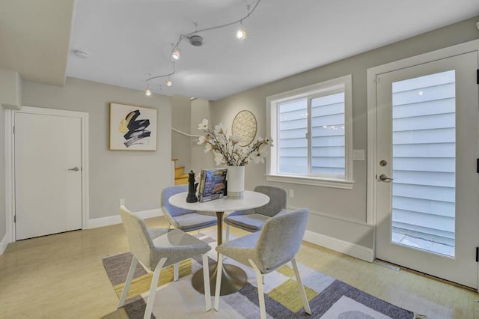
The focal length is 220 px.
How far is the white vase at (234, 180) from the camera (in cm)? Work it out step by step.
Endpoints: (235, 166), (235, 199)
Actual size: about 28.7 cm
Size in the image = 199 - 166 = 33 px
Distance from the camera = focal length * actual size / size in the image = 220 * 28.7 / 33 = 191.3 cm
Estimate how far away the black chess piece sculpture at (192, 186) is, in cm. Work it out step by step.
Endpoints: (191, 170), (191, 203)
Actual size: about 26.6 cm
Size in the image = 203 - 170 = 33 px
Distance from the camera = focal length * actual size / size in the image = 220 * 26.6 / 33 = 177.3 cm
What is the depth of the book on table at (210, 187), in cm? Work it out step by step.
Endpoints: (212, 168), (212, 200)
Actual size: about 26.5 cm
Size in the image = 200 - 168 = 32 px
Distance from the camera = focal length * actual size / size in the image = 220 * 26.5 / 32 = 182.2 cm
